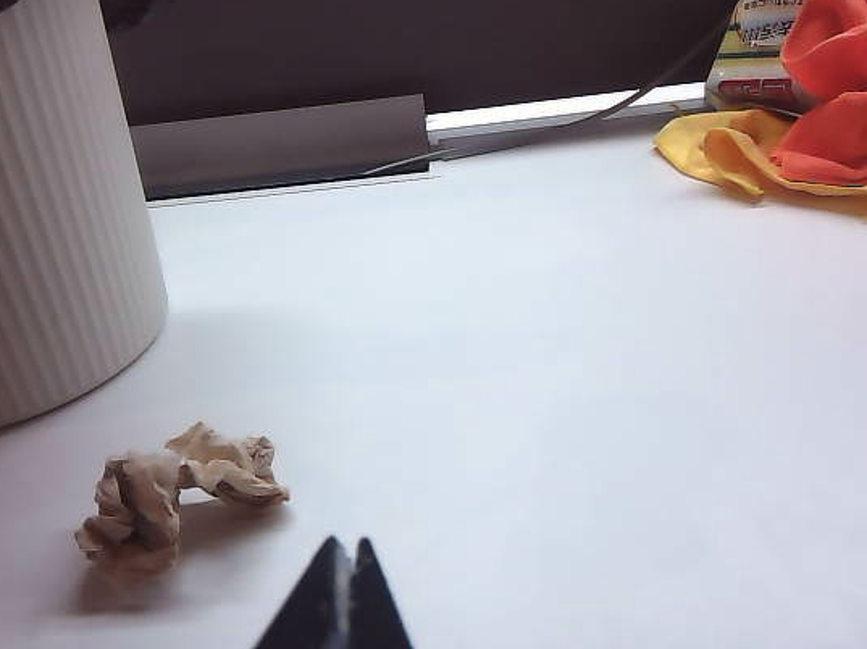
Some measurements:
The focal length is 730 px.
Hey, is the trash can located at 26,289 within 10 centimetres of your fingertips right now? No
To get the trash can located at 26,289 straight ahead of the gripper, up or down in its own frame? Down
